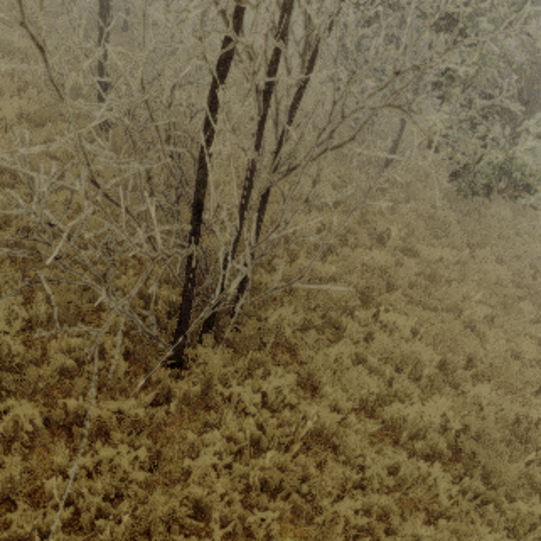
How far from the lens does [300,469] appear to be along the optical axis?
5.54 meters

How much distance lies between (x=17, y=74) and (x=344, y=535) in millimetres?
10653

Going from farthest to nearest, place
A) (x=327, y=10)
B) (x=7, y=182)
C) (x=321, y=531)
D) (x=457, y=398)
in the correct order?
(x=7, y=182) > (x=457, y=398) > (x=321, y=531) > (x=327, y=10)

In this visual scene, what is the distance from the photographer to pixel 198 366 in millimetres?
6428

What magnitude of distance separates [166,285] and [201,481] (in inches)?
116

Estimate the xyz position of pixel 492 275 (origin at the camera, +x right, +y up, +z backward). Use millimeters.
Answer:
(4099, -124, -9591)

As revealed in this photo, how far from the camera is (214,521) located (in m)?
5.24

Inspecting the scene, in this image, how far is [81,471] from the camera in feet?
16.6

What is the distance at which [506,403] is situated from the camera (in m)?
6.94

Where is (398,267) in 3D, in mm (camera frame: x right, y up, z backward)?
(2365, 17, -9721)

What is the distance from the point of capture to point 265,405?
22.0 ft

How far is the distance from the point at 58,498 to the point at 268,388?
2.53 metres

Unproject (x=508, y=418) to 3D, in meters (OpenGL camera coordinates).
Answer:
(3.29, -2.05, -6.95)

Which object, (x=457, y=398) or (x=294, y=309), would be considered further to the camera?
(x=294, y=309)

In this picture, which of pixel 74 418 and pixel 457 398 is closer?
pixel 74 418

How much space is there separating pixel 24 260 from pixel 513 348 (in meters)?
7.53

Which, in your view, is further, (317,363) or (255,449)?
(317,363)

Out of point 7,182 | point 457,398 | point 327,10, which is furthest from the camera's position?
point 7,182

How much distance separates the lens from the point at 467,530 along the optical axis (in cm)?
545

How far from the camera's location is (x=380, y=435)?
6.74 m

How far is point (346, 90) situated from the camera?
5.46m

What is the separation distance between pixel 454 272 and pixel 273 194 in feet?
12.1

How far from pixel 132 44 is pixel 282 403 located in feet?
36.3
